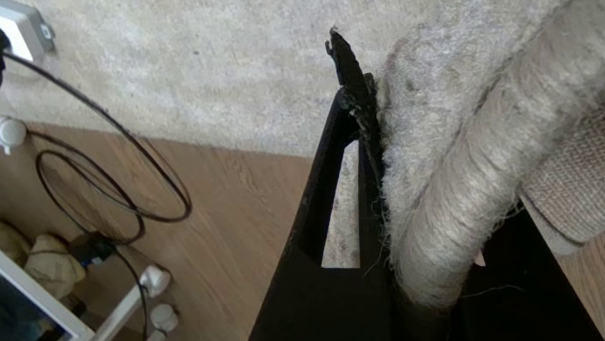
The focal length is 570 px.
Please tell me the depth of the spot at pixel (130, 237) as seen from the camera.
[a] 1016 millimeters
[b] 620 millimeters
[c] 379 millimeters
a

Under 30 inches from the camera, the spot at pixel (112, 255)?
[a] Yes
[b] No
b

